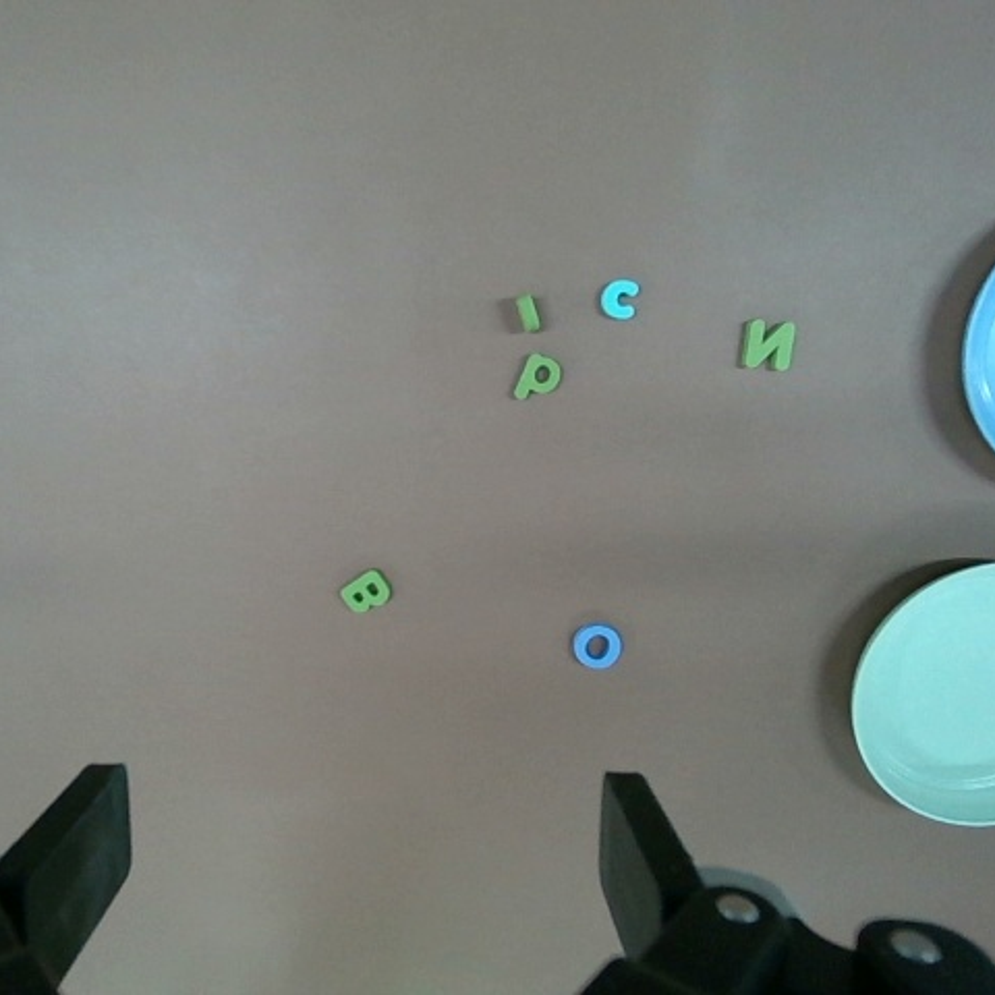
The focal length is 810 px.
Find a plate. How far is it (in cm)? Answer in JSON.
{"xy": [964, 674], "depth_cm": 58.0}
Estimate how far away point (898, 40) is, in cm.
50.4
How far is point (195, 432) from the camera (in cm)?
56.1
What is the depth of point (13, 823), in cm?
62.3
